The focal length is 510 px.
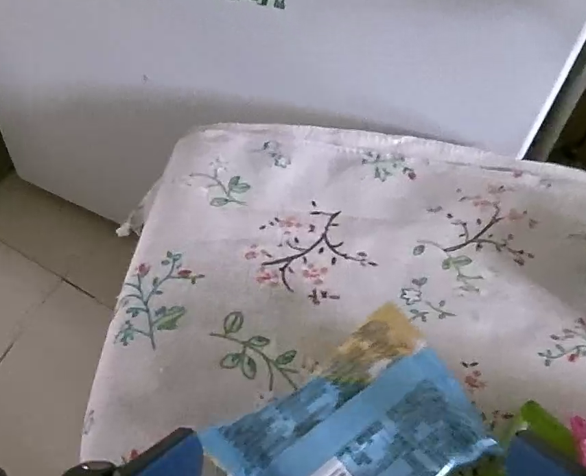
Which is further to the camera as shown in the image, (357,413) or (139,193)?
(139,193)

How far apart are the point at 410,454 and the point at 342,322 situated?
0.245ft

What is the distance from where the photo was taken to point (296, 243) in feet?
0.741

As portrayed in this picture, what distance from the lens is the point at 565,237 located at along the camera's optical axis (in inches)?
9.71

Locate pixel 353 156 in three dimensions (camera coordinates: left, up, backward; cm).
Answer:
(-3.2, 4.4, -27.0)

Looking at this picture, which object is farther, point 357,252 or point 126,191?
point 126,191

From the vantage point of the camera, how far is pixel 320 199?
24.6 centimetres

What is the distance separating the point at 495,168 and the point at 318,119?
11.4 cm

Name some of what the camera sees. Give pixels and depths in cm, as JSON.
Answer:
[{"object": "flowered cloth", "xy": [294, 211], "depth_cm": 23.9}]

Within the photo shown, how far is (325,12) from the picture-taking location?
10.37 inches

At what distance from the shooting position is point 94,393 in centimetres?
17.7

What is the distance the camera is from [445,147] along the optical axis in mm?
280

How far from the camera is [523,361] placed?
19.3 centimetres

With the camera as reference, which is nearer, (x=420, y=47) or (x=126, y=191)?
(x=420, y=47)

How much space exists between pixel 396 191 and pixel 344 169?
0.030 m

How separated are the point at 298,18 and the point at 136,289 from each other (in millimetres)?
174

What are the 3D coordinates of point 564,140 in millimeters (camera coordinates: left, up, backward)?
(-404, 160, -689)

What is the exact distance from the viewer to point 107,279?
538 millimetres
